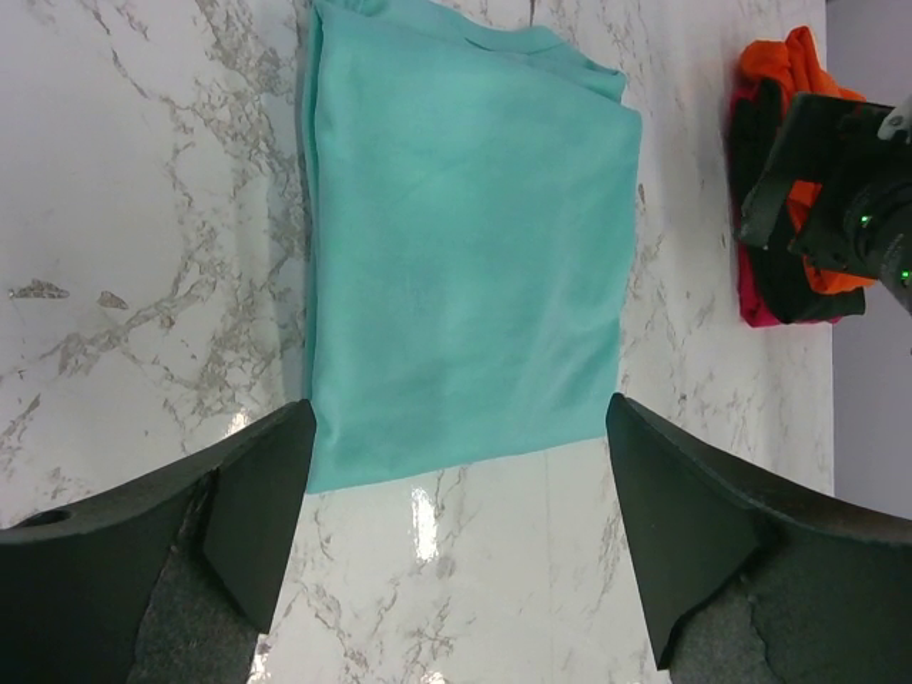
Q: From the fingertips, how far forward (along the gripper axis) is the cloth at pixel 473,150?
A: 15.3 cm
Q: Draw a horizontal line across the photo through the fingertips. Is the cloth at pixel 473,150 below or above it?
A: above
